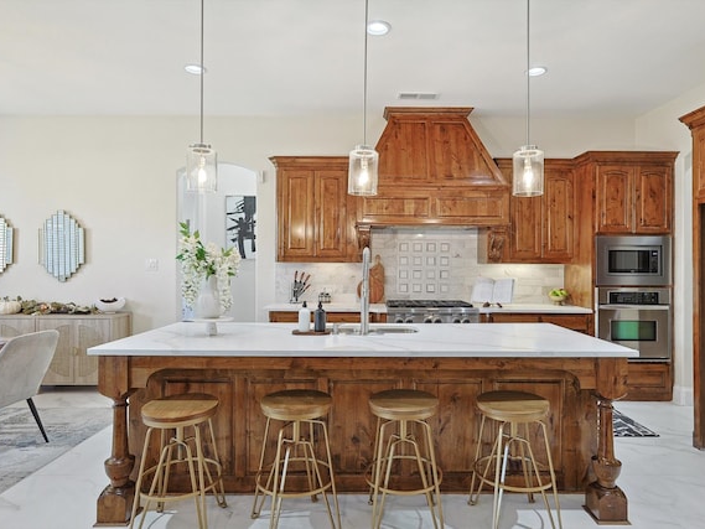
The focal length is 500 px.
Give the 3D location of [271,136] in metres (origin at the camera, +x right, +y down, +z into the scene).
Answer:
(-0.86, -1.37, 5.36)

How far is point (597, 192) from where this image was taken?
15.6 ft

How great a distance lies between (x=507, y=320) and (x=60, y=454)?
12.5 ft

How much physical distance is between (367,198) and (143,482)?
3.10m

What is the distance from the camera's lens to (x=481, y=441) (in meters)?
2.70

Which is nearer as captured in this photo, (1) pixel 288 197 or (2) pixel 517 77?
(2) pixel 517 77

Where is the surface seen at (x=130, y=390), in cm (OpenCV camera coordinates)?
(-109, 62, 247)

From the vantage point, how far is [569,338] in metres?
2.75

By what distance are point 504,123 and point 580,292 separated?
77.6 inches

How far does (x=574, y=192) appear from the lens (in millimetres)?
5146

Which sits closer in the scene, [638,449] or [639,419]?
[638,449]

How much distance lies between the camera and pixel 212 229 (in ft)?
22.1

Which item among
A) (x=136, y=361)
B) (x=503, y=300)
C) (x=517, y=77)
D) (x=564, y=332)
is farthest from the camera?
(x=503, y=300)

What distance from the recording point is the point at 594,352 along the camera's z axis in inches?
93.8

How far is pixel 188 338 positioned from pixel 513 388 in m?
1.79

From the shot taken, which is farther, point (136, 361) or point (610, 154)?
point (610, 154)

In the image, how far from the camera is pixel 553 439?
2.71 metres

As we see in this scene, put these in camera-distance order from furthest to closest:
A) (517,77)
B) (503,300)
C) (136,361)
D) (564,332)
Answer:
(503,300), (517,77), (564,332), (136,361)

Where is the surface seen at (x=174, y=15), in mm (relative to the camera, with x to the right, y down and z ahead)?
(-1146, -1601, 3219)

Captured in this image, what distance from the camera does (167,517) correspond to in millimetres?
2568

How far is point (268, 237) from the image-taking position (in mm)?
5349

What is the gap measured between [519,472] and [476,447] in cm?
28

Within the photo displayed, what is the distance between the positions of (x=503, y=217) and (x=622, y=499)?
292cm
